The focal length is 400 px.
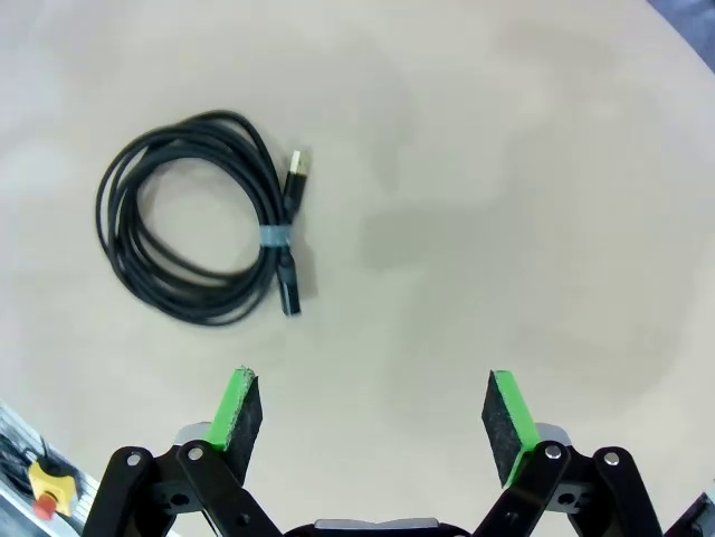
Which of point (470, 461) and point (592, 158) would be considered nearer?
point (592, 158)

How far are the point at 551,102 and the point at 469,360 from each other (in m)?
0.17

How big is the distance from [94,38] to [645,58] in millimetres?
384

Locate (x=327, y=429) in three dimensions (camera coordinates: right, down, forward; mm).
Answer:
(-21, 106, 270)

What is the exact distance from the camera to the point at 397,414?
264 millimetres

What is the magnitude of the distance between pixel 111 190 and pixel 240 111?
0.10 metres

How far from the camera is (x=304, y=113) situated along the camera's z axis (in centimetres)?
21.9

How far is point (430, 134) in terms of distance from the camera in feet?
0.72

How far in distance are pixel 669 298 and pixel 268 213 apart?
0.928 feet

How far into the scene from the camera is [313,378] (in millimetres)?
261

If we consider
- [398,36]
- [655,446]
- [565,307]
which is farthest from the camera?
[655,446]

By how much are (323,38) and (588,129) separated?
0.557ft

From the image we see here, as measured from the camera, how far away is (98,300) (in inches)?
10.07

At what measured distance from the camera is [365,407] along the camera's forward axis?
26.4 cm

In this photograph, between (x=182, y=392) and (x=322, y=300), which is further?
(x=182, y=392)

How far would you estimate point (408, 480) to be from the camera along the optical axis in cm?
27.9

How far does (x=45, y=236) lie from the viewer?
246 millimetres

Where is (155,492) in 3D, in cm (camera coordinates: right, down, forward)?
(-5.2, 5.6, 8.5)

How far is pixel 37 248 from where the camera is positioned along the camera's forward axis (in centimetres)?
24.9

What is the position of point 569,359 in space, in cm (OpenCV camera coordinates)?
(14.6, 5.7, 24.9)

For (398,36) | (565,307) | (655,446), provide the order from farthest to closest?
(655,446)
(565,307)
(398,36)

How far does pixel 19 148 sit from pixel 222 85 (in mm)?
190
